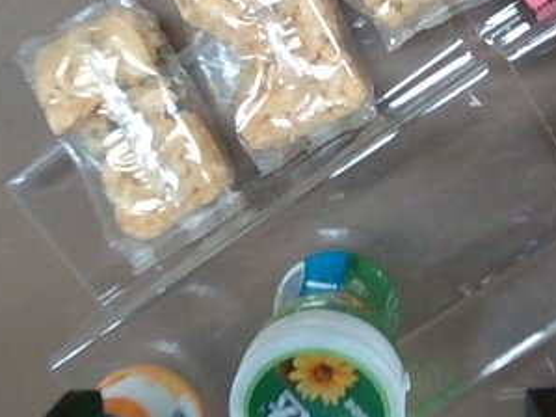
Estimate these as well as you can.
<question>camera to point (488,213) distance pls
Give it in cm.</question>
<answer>Roughly 36.8 cm.</answer>
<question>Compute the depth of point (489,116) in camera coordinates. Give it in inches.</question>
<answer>Roughly 14.0 in.</answer>
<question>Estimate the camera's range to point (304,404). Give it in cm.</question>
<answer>Roughly 22.6 cm.</answer>
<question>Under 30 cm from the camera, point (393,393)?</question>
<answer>Yes.</answer>
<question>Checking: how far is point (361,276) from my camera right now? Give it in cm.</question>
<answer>Roughly 28.4 cm.</answer>
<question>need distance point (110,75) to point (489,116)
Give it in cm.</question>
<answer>Roughly 18.5 cm.</answer>
